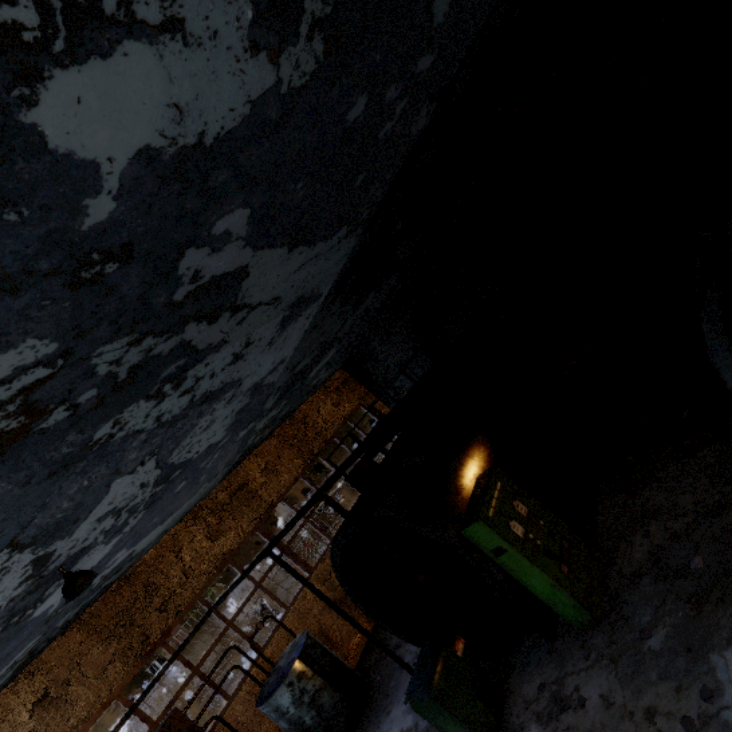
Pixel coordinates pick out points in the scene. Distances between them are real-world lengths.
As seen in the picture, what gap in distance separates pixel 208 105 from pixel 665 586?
764 cm

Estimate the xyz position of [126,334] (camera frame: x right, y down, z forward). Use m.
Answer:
(-2.13, -0.27, 3.90)

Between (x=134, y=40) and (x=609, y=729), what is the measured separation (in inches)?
309

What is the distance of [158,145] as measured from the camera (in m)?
2.80

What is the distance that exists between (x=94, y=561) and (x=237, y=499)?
633 cm

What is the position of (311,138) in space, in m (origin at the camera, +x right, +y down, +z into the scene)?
(-0.52, -2.18, 4.26)

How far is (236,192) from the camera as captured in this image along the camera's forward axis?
383cm

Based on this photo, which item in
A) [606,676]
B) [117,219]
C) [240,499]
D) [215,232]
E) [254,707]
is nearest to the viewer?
[117,219]

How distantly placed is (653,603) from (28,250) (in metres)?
7.81

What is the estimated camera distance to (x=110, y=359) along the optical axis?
3.97 meters

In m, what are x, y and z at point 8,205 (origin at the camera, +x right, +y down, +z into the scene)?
(-1.80, -0.80, 2.27)

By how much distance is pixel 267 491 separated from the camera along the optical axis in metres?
15.0

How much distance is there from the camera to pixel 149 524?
984 cm

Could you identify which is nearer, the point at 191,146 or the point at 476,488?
the point at 191,146

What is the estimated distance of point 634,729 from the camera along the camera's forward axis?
4.74 meters

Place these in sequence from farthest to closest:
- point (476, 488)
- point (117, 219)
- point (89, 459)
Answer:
point (476, 488)
point (89, 459)
point (117, 219)

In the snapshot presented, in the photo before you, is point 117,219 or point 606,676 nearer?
point 117,219

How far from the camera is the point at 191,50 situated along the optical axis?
254 centimetres

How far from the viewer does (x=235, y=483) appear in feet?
48.0

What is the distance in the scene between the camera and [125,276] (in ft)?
11.0

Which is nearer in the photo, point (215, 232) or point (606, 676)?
point (215, 232)

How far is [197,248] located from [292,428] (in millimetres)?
14024

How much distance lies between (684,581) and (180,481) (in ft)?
30.5
